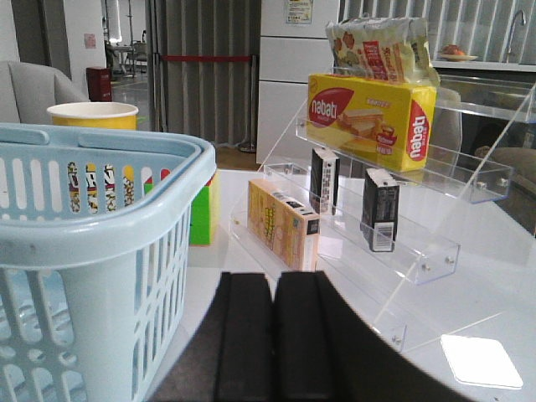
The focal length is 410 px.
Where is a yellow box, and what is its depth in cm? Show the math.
Location: (374, 121)
Edges: (363, 159), (373, 80)
Size in pixels = sqrt((373 - 363)^2 + (159 - 80)^2) = 80 px
Real size: about 9.3 cm
Distance from the camera = focal length * real size / size in pixels = 410 * 9.3 / 80 = 47.7 cm
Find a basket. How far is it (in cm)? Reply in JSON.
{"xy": [94, 247], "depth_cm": 20.5}
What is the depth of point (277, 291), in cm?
10.5
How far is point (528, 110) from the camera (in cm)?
36.7
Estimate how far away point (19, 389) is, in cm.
27.4
